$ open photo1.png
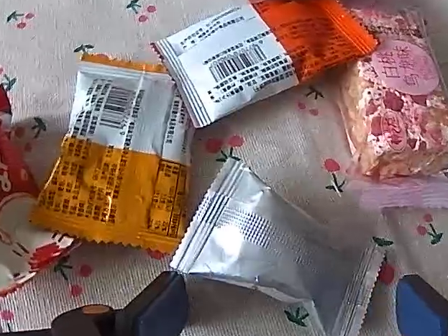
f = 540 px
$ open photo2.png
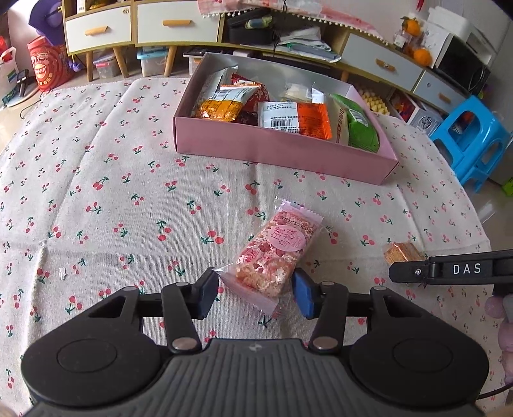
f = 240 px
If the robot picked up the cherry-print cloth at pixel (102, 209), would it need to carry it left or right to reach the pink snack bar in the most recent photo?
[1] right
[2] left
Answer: [1]
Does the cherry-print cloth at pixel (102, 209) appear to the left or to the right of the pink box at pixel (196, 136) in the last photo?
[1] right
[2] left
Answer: [2]
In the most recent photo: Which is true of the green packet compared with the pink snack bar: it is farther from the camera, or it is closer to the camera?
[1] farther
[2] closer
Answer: [1]
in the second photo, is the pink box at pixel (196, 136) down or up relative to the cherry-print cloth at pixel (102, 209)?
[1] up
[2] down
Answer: [1]
